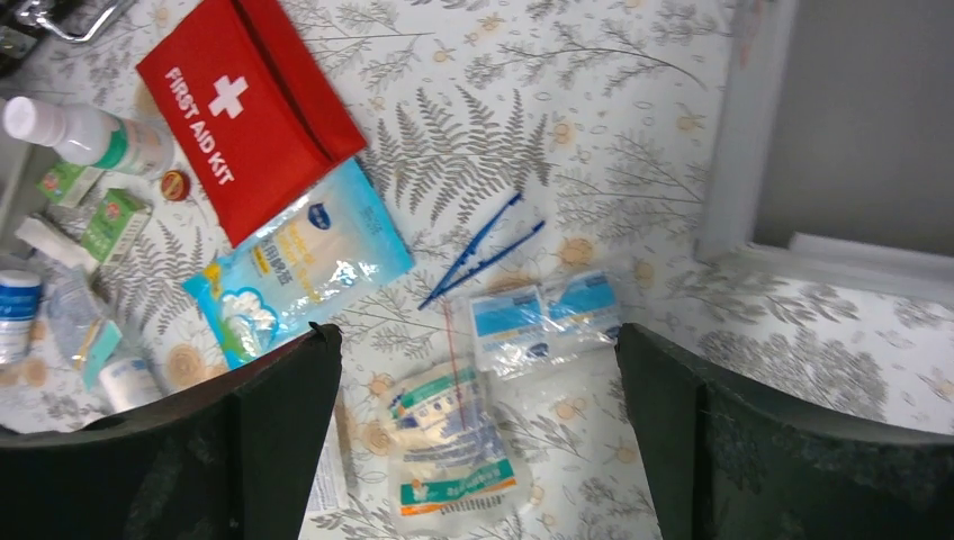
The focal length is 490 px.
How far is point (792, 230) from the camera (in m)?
0.292
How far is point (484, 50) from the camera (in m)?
0.344
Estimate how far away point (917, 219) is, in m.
0.275
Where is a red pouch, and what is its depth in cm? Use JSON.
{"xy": [267, 132], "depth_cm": 35.8}
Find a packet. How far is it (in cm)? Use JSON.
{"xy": [326, 253], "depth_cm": 36.7}
